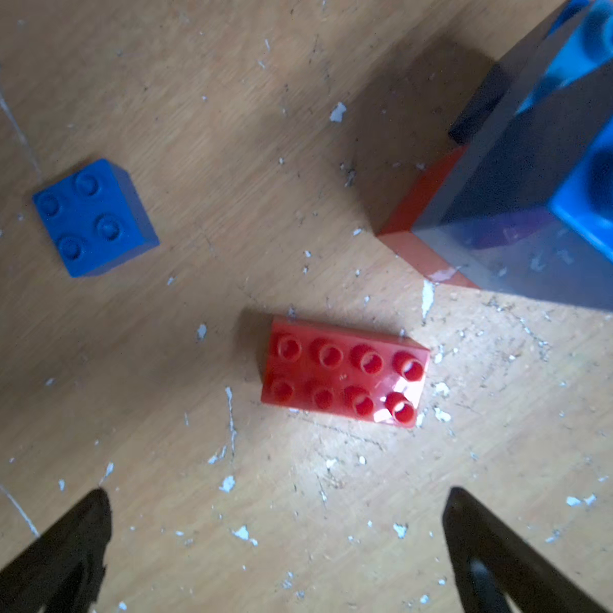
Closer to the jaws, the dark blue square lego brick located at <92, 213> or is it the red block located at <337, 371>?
red block
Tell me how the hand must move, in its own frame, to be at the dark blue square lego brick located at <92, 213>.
6.3 cm left, 6.0 cm up, 6.6 cm forward
